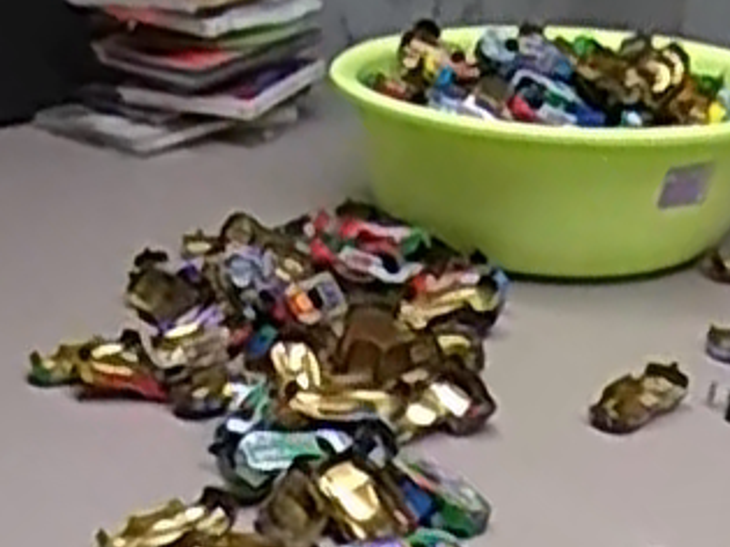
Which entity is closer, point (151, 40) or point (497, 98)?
point (497, 98)

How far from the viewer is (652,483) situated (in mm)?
731

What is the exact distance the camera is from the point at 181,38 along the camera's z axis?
4.032 feet

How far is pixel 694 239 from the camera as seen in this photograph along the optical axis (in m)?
0.990

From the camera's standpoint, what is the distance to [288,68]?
127.8 centimetres

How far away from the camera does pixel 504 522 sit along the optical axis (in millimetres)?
688

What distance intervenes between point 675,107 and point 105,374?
0.468m

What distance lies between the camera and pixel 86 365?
0.798m

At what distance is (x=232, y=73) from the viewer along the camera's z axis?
1.244 meters

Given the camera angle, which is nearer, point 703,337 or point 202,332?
point 202,332

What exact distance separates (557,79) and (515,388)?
0.299 meters

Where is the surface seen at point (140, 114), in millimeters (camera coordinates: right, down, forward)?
(-195, -138, 1260)

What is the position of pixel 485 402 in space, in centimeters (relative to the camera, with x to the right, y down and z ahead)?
(6.4, 6.9, 78.2)

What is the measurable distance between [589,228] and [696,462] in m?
0.229

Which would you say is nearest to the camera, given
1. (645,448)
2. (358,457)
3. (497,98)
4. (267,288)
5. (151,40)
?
(358,457)

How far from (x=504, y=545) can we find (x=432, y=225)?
0.312 m

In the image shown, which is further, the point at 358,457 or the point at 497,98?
the point at 497,98

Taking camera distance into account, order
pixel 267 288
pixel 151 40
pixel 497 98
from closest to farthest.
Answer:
pixel 267 288
pixel 497 98
pixel 151 40

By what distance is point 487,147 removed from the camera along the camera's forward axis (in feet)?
2.865

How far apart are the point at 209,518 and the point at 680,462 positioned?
25.1 cm

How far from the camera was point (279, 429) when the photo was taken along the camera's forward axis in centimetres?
71.6

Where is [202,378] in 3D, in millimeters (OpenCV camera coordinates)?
(-89, 58, 791)

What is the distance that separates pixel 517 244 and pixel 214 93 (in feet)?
1.285
